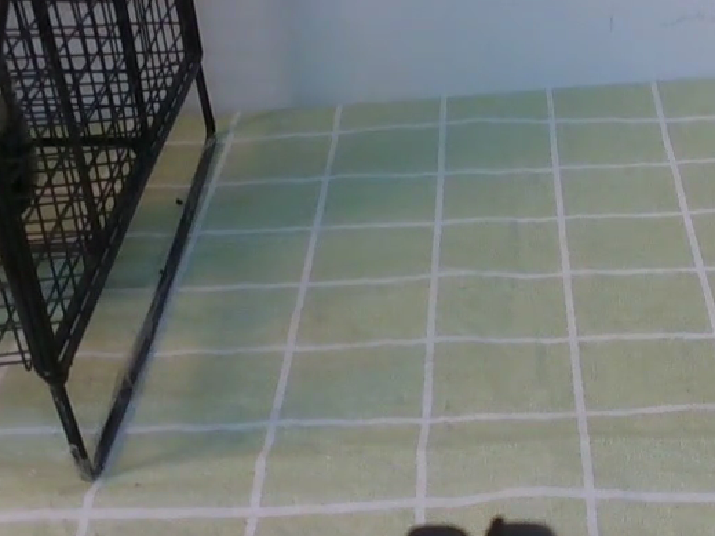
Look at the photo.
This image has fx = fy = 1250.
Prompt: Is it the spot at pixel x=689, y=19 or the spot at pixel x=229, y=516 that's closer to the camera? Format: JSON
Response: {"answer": "spot at pixel x=229, y=516"}

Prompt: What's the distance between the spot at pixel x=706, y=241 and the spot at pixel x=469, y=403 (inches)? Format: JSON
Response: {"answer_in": 4.9}

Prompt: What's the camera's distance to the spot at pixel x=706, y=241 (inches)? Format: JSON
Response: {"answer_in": 17.8}

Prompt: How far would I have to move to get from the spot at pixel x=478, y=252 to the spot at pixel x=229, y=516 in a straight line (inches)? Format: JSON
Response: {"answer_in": 6.0}

